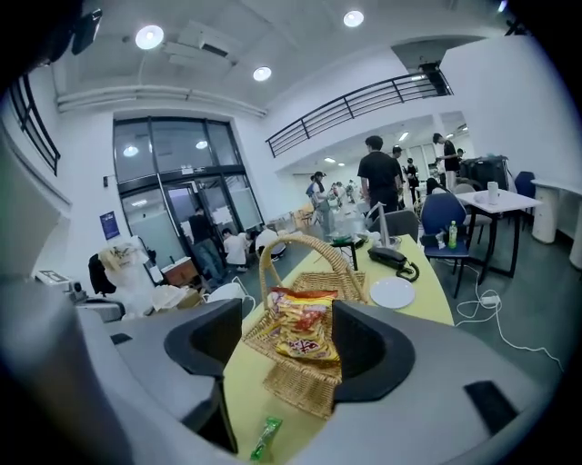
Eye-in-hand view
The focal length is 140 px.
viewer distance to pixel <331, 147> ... 363.2 centimeters
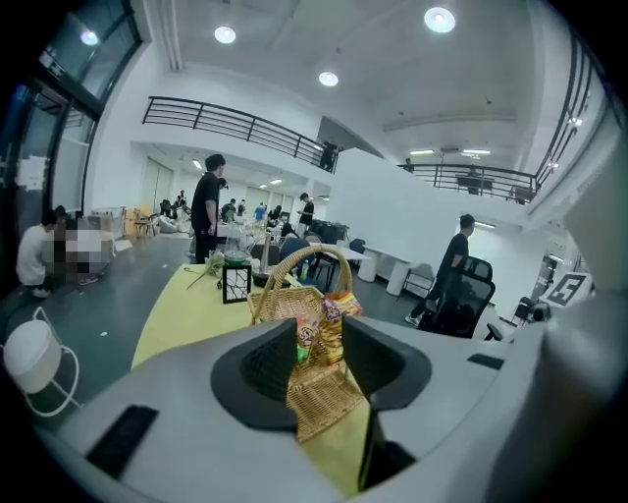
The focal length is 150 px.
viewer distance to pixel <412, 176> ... 280.5 centimeters
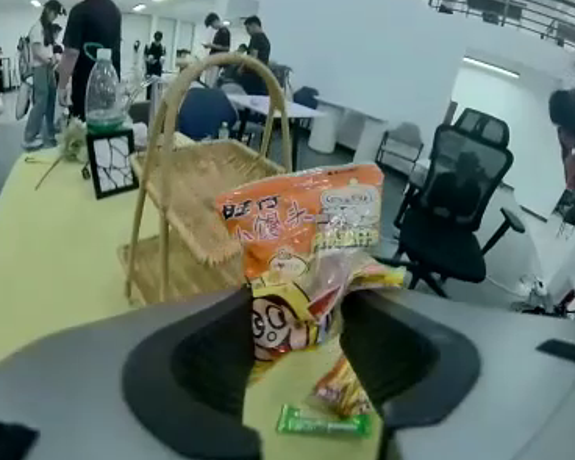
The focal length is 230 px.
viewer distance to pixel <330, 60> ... 291.9 centimeters
